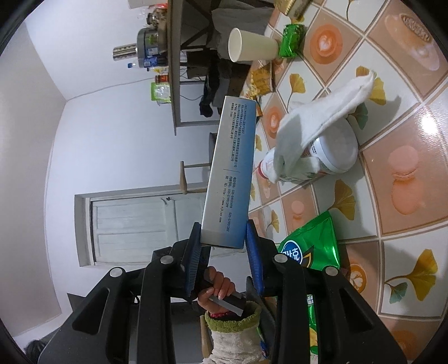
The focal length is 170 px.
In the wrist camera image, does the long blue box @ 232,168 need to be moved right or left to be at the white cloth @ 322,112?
right
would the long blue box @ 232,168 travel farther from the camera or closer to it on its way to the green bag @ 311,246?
farther
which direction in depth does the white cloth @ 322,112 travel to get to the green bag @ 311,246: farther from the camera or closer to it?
farther
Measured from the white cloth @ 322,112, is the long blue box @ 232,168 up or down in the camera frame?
down
